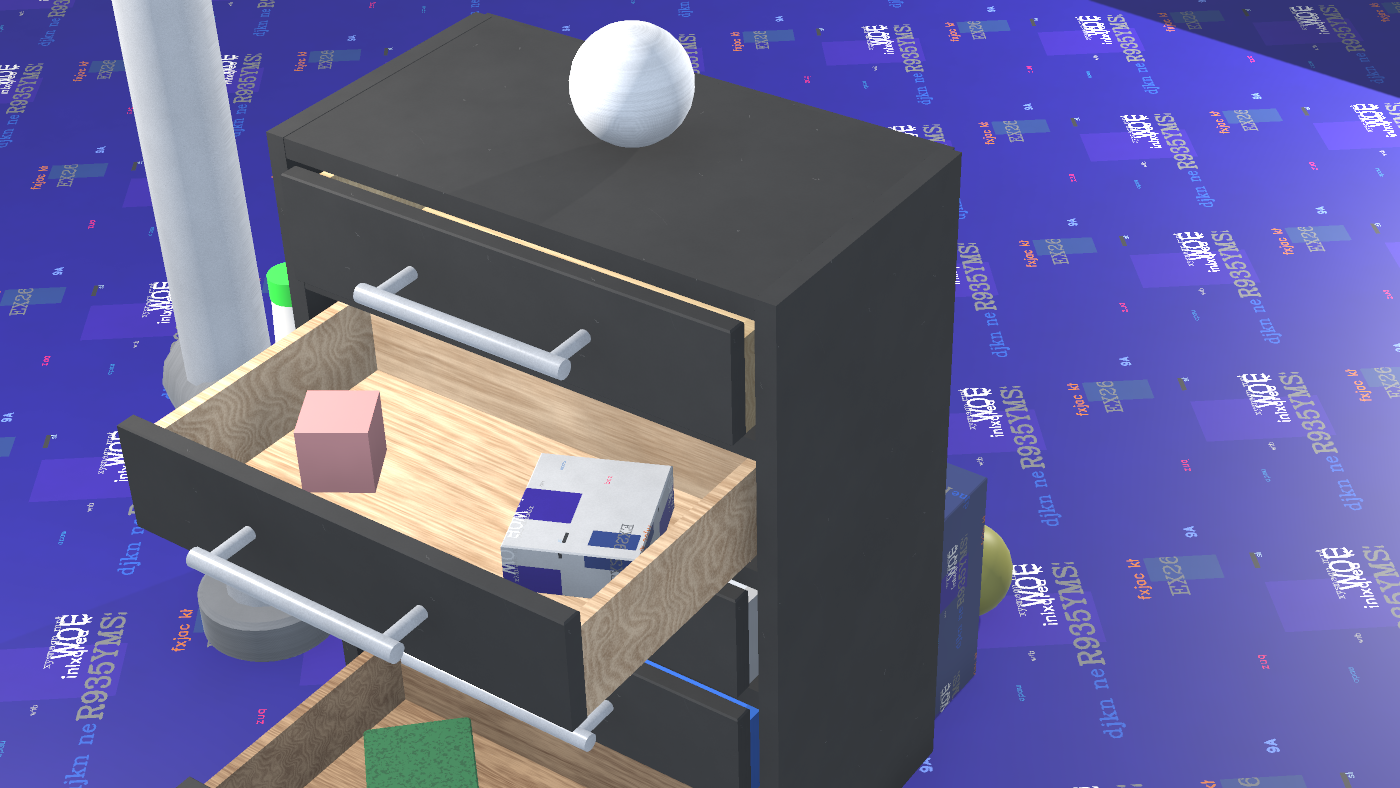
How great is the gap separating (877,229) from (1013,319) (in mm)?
736

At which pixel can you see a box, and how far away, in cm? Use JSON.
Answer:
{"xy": [585, 522], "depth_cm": 115.3}

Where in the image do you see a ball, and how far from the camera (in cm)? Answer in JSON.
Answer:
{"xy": [631, 83], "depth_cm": 115.6}

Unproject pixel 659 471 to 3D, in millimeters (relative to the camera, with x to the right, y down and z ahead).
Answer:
(-21, 41, 1188)

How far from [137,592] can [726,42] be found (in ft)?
3.163

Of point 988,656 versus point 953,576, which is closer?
point 953,576

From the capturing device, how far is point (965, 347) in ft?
5.956

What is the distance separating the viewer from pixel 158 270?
1945 millimetres

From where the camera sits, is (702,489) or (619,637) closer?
(619,637)

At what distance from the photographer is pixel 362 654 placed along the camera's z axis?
141.6 cm

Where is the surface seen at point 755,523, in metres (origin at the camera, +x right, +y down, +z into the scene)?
(0.029, 0.067, 1.167)

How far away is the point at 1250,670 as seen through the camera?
4.881 feet

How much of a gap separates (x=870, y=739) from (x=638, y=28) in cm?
45.0

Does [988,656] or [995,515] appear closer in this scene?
[988,656]

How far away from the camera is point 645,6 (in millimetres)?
2367

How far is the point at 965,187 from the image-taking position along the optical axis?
203.2 cm

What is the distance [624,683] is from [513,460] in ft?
0.461

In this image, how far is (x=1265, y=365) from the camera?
1784 millimetres

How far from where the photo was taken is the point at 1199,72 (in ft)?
7.250
